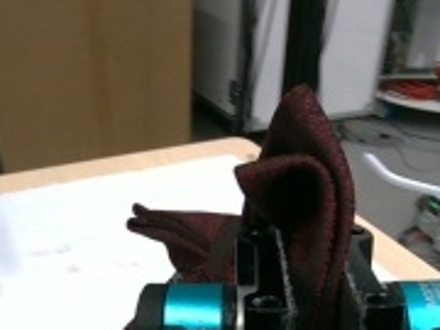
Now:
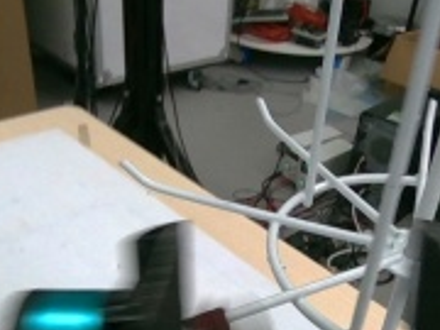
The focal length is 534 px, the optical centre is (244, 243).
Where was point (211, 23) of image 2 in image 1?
[359, 78]
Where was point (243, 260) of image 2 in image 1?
hidden
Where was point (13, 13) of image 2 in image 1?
[181, 62]
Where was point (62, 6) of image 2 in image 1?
[222, 58]
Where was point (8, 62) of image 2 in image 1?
[170, 105]
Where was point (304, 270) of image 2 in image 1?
out of view
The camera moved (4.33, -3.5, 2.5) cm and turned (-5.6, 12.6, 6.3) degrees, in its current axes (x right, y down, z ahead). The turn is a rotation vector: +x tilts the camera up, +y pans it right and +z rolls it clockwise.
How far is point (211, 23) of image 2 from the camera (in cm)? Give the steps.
In image 1: (359, 78)
Lens distortion: small
Without the rotation = (359, 78) rotated by (5.6, -12.6, -6.3) degrees = (220, 17)
Parallax in x = 220 - 211 = 9 px, too small to triangulate
Estimated depth ≈ 263.9 cm
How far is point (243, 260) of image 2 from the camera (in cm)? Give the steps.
In image 1: hidden, so can't triangulate
Estimated depth ≈ 49.2 cm
